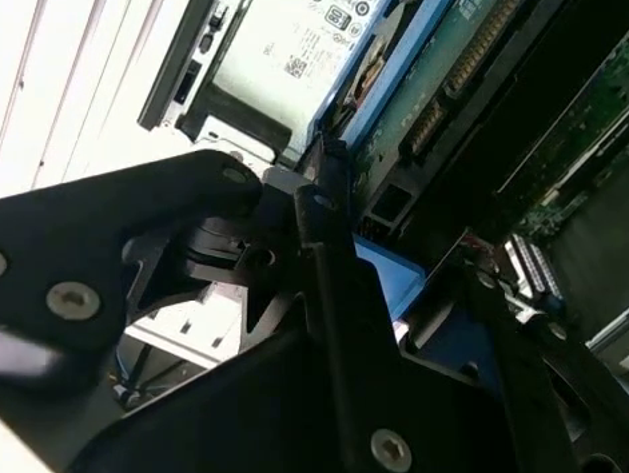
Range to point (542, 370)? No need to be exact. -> around 9 cm
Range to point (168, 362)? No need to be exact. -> around 156 cm
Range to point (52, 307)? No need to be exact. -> around 7 cm
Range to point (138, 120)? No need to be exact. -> around 29 cm
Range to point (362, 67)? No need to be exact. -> around 19 cm
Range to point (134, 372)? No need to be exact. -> around 151 cm
